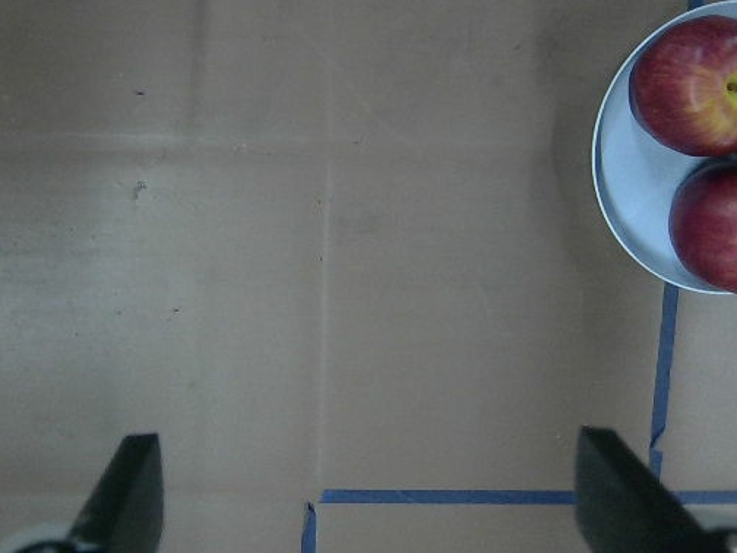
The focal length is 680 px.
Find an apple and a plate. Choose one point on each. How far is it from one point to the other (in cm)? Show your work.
Apple: at (707, 81), depth ≈ 36.4 cm
Plate: at (638, 173), depth ≈ 43.3 cm
Difference across the image ≈ 4.8 cm
Depth difference = 43.3 − 36.4 = 6.9 cm
Total distance = √(difference across the image² + depth difference²) = √(4.8² + 6.9²) = 8.4 cm
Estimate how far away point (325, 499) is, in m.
0.46
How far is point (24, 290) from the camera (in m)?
0.44
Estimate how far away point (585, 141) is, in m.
0.43
